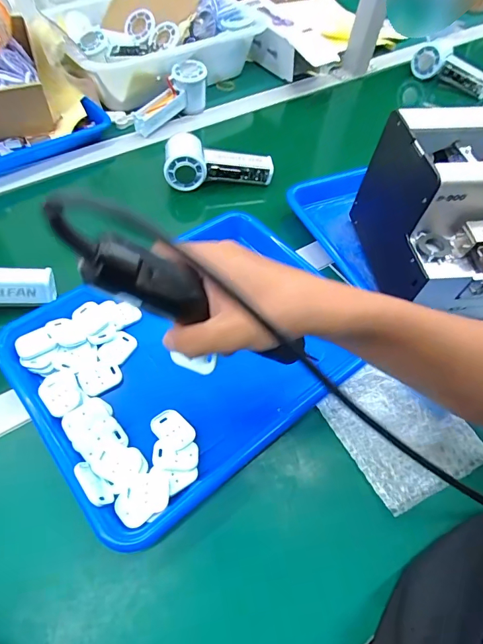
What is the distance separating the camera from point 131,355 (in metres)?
0.373

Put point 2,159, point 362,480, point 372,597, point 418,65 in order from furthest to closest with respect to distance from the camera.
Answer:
point 418,65 > point 2,159 > point 362,480 > point 372,597

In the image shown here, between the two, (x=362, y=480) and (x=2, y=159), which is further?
(x=2, y=159)

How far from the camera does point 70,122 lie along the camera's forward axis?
581mm

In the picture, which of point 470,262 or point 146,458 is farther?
point 470,262

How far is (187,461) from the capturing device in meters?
0.315

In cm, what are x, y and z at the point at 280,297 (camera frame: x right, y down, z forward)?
(2.3, -1.4, 24.3)

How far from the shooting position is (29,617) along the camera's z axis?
0.253 metres

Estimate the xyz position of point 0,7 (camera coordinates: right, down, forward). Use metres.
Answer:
(-0.359, -0.463, 0.557)

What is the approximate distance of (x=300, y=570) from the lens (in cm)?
30.1

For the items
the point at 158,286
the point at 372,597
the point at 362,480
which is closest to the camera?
the point at 158,286

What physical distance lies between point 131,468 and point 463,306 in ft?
1.217

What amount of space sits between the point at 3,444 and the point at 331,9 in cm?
116.6

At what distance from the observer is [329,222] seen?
53.5 cm

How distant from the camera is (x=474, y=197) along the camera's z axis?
37.1 centimetres

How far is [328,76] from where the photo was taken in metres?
0.771

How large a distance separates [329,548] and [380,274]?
1.192 feet

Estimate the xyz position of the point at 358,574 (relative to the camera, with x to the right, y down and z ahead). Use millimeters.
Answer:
(93, 204, 299)

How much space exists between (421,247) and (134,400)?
31.9 centimetres

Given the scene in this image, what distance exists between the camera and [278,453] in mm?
342

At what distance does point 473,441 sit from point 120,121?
2.166 ft

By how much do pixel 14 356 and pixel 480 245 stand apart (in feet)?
1.480

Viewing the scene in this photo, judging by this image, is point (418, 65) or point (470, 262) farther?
point (418, 65)
